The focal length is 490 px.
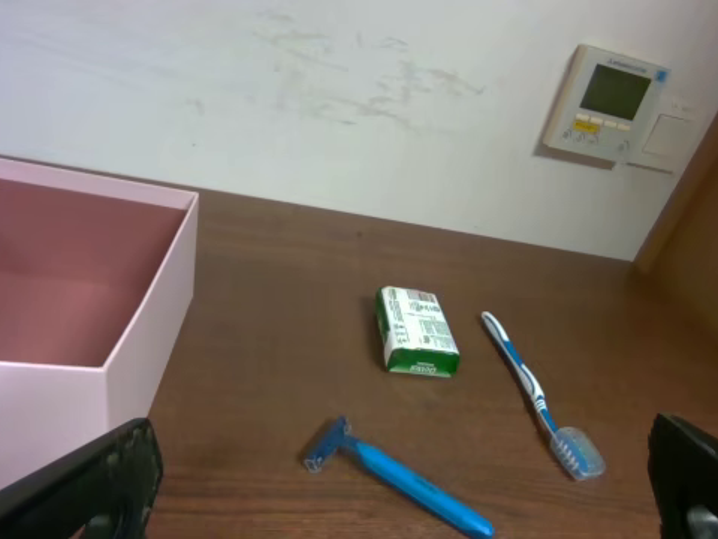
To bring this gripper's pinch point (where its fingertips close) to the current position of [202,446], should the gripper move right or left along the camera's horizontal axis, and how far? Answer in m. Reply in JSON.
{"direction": "left", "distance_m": 0.097}

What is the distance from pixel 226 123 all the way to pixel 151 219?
0.773 ft

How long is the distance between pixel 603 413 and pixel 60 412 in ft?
1.264

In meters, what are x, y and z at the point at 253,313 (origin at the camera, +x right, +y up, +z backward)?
(-0.087, -0.037, -0.411)

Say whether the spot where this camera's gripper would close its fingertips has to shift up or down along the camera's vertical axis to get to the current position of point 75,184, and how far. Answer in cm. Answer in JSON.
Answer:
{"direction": "up", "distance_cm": 9.4}

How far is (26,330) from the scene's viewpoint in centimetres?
34.0

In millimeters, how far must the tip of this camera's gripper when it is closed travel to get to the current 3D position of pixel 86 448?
53

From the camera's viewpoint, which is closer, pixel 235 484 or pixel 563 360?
pixel 235 484

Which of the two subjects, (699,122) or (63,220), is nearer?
(63,220)

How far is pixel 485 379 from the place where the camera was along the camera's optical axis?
40.2cm

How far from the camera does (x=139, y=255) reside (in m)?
0.388

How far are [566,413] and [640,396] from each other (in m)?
0.101

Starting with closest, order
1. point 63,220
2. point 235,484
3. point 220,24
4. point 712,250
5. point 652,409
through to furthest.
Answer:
point 235,484 → point 63,220 → point 652,409 → point 220,24 → point 712,250

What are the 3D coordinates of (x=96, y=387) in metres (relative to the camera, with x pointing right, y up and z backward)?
(-0.107, -0.048, -0.205)

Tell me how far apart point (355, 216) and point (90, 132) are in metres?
0.317

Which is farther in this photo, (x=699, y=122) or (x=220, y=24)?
(x=699, y=122)

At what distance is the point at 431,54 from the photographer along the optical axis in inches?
21.73

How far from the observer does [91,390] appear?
205 millimetres

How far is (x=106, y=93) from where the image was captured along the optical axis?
54.1 centimetres

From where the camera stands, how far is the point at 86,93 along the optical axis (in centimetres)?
53.9

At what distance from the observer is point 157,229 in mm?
379

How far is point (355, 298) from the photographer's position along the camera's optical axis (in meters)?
0.466

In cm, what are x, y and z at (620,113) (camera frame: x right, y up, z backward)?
(33.0, 19.7, -58.8)

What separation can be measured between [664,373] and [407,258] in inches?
11.68

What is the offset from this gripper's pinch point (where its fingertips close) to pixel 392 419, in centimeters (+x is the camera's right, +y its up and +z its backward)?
(1.8, -7.1, -24.6)

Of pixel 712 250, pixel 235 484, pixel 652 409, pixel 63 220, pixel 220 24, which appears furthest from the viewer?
pixel 712 250

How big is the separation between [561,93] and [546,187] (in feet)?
0.420
